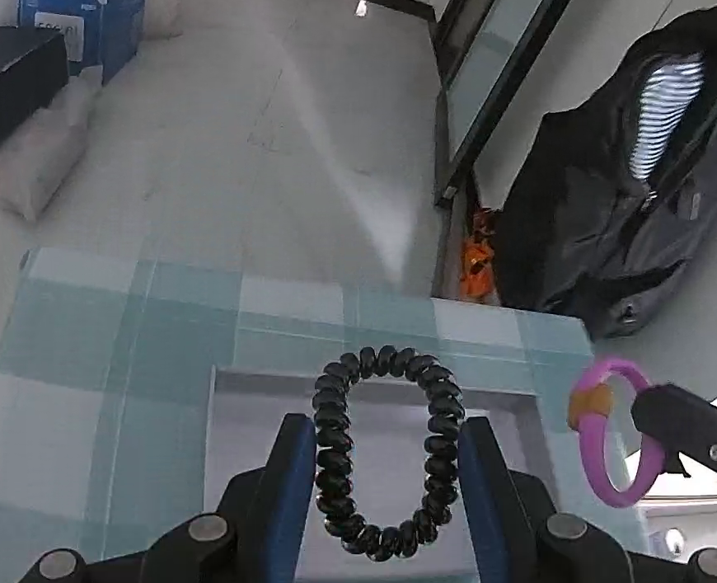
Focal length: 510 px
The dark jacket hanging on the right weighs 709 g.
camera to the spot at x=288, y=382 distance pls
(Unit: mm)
240 mm.
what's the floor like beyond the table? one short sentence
The floor is plain, smooth and light grey.
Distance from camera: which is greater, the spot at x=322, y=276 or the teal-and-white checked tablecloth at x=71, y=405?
The spot at x=322, y=276.
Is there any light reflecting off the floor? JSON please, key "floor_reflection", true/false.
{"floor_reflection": true}
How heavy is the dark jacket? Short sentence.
The dark jacket weighs 709 g.
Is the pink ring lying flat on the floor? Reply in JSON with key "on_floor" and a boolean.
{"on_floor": false}
